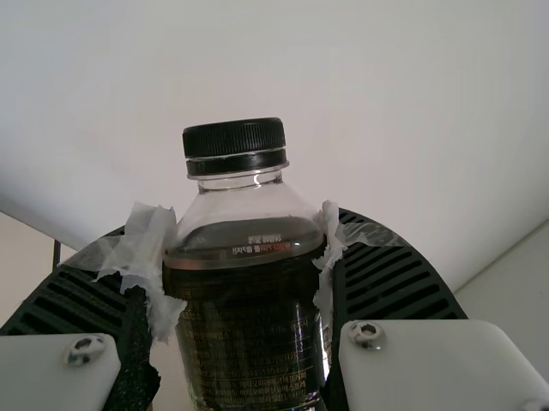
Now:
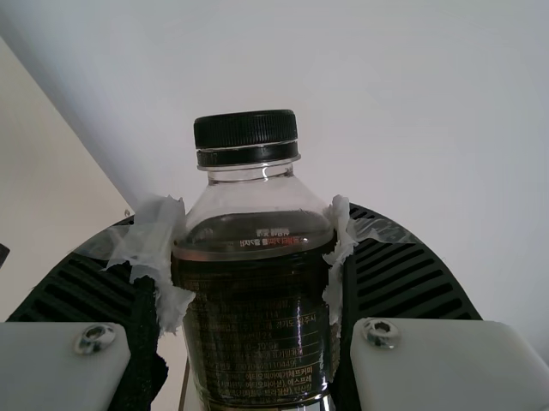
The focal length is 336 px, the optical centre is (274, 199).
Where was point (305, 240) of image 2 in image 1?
moved
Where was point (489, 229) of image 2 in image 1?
[414, 120]
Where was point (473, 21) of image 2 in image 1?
out of view
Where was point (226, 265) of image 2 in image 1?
moved
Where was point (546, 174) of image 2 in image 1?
[457, 38]
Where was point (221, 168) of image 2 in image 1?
moved
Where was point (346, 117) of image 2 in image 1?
[201, 15]
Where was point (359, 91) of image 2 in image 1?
out of view
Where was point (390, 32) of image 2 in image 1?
out of view
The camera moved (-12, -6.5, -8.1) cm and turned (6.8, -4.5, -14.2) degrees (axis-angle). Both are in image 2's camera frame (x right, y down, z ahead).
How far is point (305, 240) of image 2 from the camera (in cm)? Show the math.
In image 1: it moved, so can't triangulate
Depth ≈ 9.9 cm
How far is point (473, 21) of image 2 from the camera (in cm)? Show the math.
In image 1: out of view, so can't triangulate
Depth ≈ 44.2 cm
